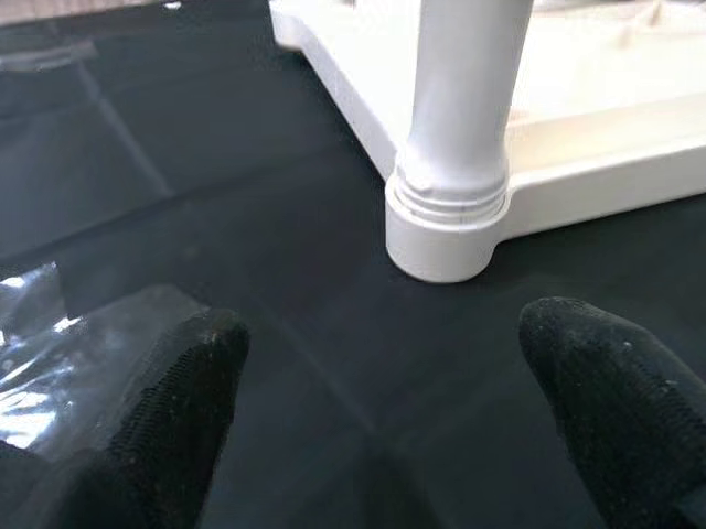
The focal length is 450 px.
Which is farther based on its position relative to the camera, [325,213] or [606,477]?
[325,213]

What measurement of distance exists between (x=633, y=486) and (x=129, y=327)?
19.2cm

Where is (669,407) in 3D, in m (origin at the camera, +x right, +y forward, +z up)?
(0.044, 0.063, -0.020)

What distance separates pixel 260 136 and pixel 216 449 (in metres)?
0.270

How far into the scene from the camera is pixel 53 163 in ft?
0.975

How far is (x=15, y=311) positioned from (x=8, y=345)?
0.066 feet

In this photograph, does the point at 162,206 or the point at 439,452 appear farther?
the point at 162,206

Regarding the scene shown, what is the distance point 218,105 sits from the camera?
1.161 ft

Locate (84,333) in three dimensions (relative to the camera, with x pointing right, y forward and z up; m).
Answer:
(-0.119, 0.194, -0.030)

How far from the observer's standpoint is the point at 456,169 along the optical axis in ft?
0.569

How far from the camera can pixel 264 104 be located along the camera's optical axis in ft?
1.157

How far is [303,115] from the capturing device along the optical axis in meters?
0.337

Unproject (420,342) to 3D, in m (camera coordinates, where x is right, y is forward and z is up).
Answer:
(0.027, 0.188, -0.032)

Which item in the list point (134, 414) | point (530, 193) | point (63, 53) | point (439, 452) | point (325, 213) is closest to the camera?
point (134, 414)

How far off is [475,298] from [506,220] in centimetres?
4.3

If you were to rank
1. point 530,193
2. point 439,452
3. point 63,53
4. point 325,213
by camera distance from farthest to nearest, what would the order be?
point 63,53, point 325,213, point 530,193, point 439,452

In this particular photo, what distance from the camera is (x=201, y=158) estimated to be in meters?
0.299

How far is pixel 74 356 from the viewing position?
186mm

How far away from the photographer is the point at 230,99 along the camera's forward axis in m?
0.361

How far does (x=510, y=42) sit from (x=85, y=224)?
233 millimetres

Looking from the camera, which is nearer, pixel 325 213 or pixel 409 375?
pixel 409 375

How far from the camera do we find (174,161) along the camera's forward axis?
0.297 m

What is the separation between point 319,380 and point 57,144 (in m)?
0.275
